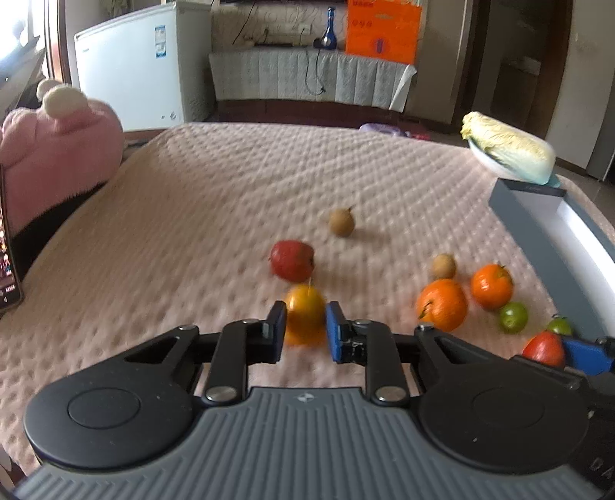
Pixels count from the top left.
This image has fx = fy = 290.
Answer this for the image: the spot at column 402, row 81 closer to the camera than the spot at column 144, row 327? Yes or no?
Answer: No.
Between the spot at column 469, row 158 and the spot at column 233, row 300, which is nearer the lens?
Answer: The spot at column 233, row 300.
What is the distance between the spot at column 509, row 167 and the spot at column 144, row 327, measured point to point? Give it in centimetres.
Answer: 58 centimetres.
